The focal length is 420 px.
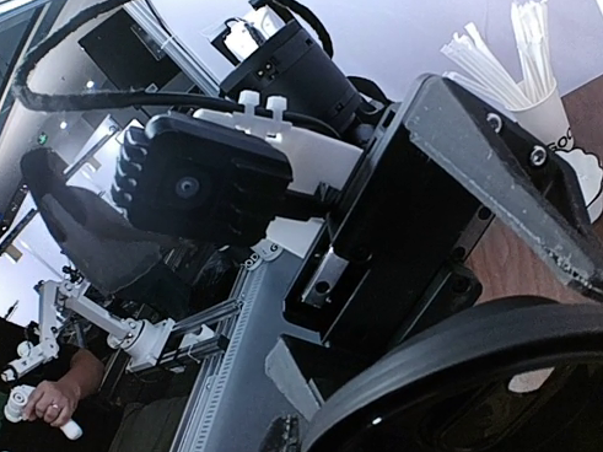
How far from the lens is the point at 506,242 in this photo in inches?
20.71

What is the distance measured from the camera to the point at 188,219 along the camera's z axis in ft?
0.424

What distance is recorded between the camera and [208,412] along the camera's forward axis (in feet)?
2.417

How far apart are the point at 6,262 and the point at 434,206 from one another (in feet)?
13.398

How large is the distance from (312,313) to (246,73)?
0.373 feet

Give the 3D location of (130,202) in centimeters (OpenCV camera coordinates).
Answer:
(-5.1, -0.7, 11.8)

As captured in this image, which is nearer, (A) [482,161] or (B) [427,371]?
(B) [427,371]

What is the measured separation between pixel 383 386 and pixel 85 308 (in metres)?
1.042

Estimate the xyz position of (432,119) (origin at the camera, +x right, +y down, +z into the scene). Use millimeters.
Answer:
(37, -30, 112)

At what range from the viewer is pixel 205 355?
2.932ft

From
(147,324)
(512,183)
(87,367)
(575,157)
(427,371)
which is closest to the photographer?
(427,371)

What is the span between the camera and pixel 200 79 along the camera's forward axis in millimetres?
786

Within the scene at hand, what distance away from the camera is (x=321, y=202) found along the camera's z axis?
17.1cm

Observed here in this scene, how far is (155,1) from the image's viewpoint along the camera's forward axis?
701 mm

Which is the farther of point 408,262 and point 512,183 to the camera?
point 408,262

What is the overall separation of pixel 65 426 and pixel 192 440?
0.315 m

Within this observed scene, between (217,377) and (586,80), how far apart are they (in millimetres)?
935

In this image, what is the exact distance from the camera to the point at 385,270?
6.11 inches

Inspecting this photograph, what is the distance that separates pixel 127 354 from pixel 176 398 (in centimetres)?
25.5

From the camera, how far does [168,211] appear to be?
0.410 ft

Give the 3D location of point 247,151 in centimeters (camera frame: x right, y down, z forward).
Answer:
(-1.7, -2.3, 12.6)

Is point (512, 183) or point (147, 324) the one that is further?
point (147, 324)

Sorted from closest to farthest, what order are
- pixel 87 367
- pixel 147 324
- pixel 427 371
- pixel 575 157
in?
pixel 427 371
pixel 575 157
pixel 87 367
pixel 147 324
